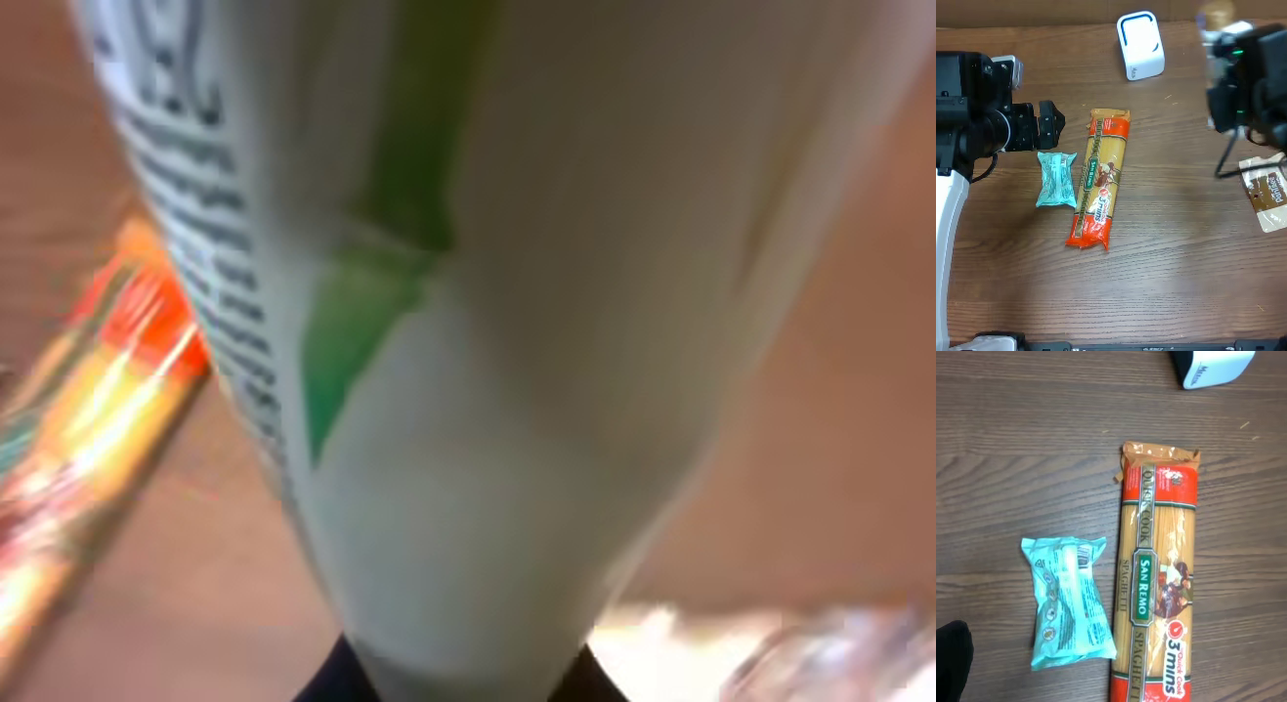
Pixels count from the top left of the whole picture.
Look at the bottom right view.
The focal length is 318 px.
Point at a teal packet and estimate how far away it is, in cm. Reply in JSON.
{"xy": [1067, 601], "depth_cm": 30.9}
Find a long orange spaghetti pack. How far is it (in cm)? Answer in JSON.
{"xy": [1154, 575], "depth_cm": 33.1}
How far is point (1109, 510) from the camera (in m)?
0.363
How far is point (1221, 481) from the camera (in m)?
0.406
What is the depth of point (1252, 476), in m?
0.419
